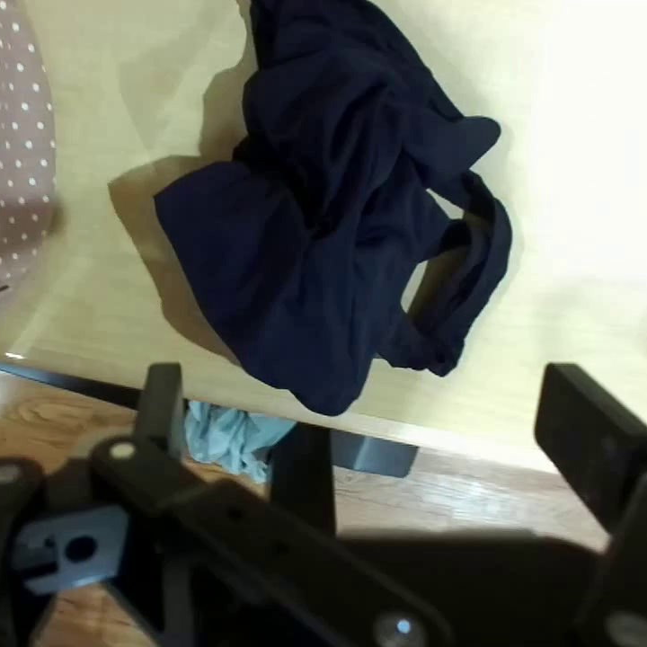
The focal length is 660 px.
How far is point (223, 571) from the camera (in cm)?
8.5
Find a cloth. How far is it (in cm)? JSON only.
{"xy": [302, 223], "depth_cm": 37.7}
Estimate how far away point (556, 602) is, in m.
0.083
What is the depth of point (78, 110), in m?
0.489
